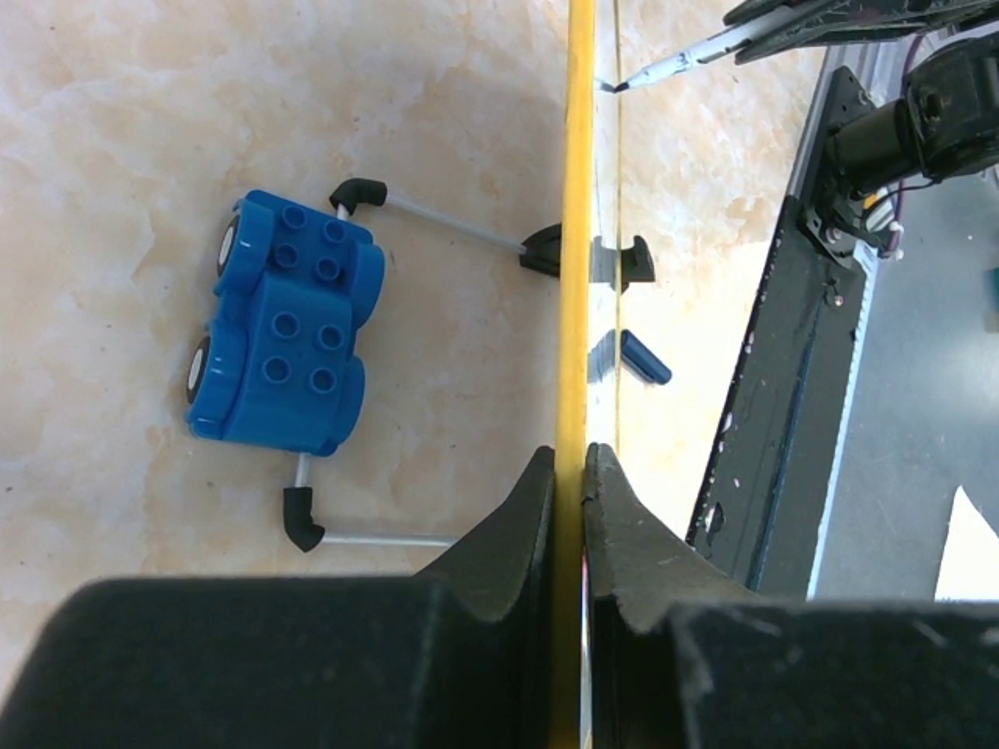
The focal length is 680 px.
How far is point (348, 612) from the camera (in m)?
0.040
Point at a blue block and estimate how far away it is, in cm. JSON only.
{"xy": [277, 367], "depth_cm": 23.2}
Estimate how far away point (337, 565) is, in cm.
27.2
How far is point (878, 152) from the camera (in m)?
0.532
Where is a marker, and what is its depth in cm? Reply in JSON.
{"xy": [737, 38], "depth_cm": 29.1}
